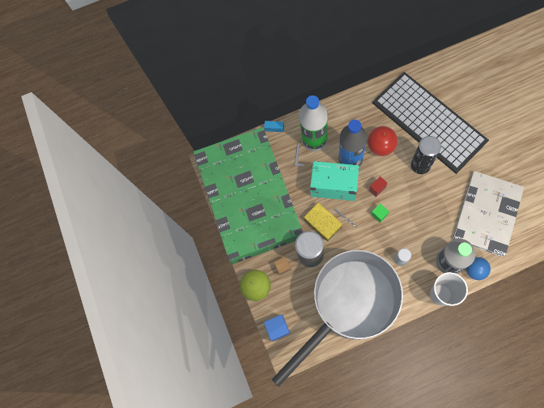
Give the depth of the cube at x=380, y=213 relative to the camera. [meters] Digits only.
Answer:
1.27
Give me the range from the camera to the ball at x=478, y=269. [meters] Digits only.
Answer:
1.18
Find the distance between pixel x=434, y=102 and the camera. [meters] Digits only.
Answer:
1.36
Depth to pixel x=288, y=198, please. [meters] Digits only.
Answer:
1.28
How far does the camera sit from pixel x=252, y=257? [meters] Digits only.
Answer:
1.30
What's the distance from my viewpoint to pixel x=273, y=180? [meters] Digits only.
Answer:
1.30
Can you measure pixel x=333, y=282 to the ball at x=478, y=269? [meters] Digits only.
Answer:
0.35
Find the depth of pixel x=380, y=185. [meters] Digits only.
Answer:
1.28
